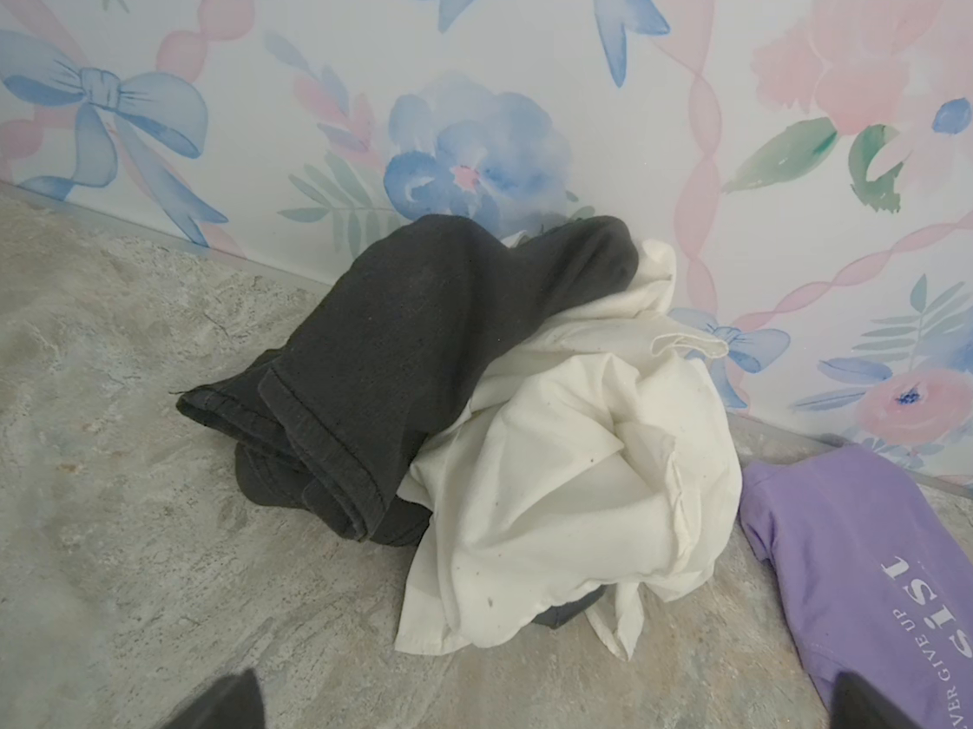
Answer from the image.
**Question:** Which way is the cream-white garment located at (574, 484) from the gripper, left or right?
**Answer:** right

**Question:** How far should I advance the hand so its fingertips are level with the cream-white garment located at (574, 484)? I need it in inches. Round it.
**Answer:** roughly 8 inches

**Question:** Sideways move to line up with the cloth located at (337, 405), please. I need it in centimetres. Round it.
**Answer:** left: 10 centimetres

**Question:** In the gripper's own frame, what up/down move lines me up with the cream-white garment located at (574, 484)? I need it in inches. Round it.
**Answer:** down: 4 inches

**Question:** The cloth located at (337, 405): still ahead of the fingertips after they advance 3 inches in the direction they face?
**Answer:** yes

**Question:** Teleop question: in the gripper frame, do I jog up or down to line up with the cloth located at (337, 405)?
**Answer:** down

